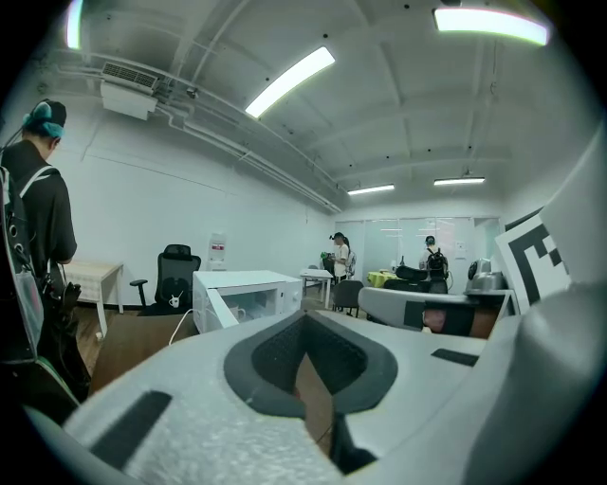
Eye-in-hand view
Question: What's the depth of the spot at [307, 120] in this frame in m? Number only.
Answer: 2.39

Question: how far away is the spot at [352, 305] from the camera in this shot
Measure in m. Number only.
Answer: 1.81

Question: Which of the spot at [239, 174] and the spot at [181, 309] is at the front, depth-wise?
Answer: spot at [181, 309]

Question: Is the spot at [238, 269] out past 2 m from the camera? Reply YES or NO.
Answer: YES.

Question: please estimate depth for the spot at [415, 283]
Measure in m. Number only.
Answer: 1.15

Question: please estimate depth for the spot at [199, 206]
Measure in m. Number only.
Answer: 2.06

